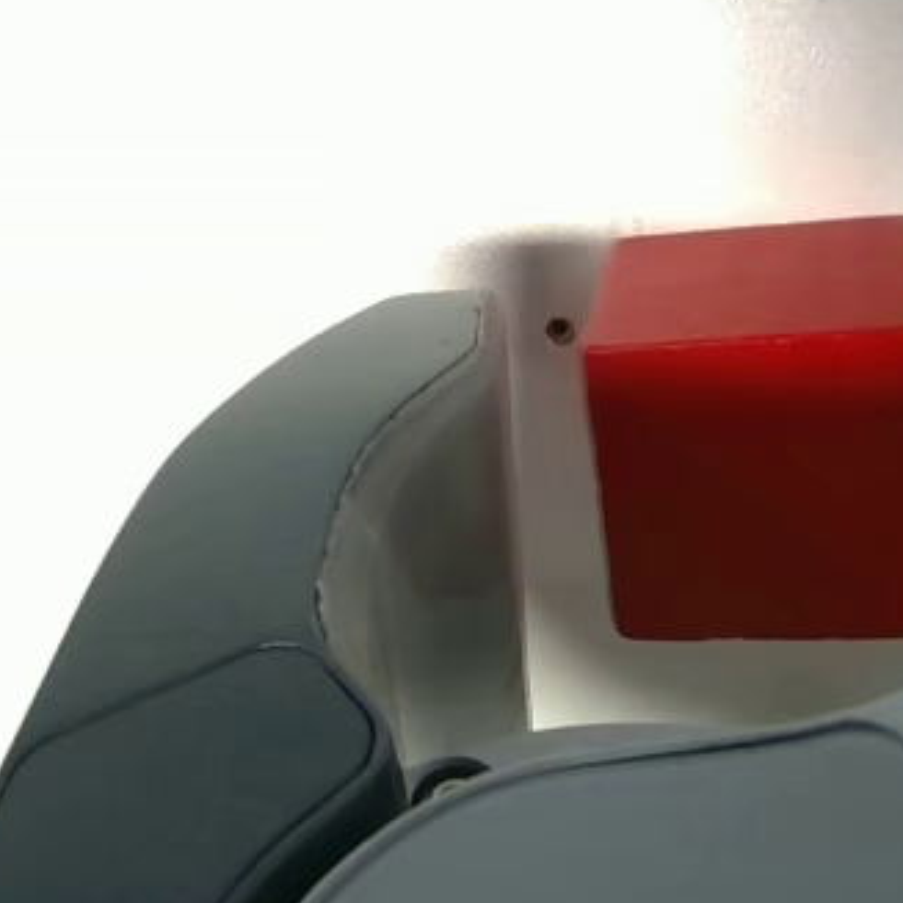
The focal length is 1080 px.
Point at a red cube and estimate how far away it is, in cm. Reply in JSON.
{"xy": [771, 365], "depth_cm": 11.5}
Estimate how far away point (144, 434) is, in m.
0.19
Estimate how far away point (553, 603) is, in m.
0.18
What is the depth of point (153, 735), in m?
0.07
